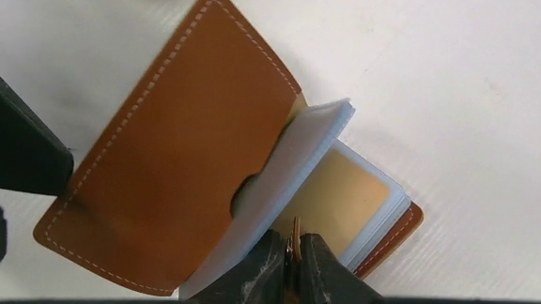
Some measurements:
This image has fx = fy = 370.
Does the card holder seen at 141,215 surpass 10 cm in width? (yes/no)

no

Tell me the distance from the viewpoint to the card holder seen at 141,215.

13 cm

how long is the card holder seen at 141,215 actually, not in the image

10 cm

